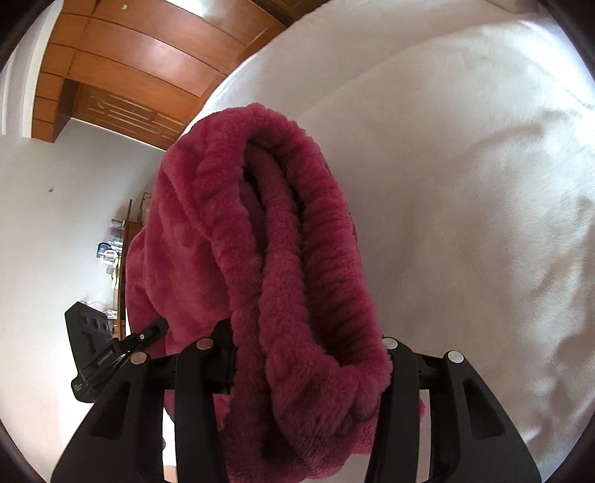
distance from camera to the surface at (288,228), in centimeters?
~9.2 cm
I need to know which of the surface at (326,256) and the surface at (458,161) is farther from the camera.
the surface at (458,161)
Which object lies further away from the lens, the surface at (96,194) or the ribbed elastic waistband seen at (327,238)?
the surface at (96,194)
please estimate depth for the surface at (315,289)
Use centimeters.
~8.2 cm
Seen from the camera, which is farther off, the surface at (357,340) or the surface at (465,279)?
the surface at (465,279)
